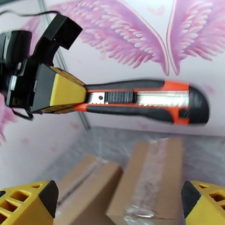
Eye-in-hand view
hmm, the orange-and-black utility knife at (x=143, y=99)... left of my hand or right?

right

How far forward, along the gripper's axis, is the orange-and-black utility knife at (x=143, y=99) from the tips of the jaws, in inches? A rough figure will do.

3 in

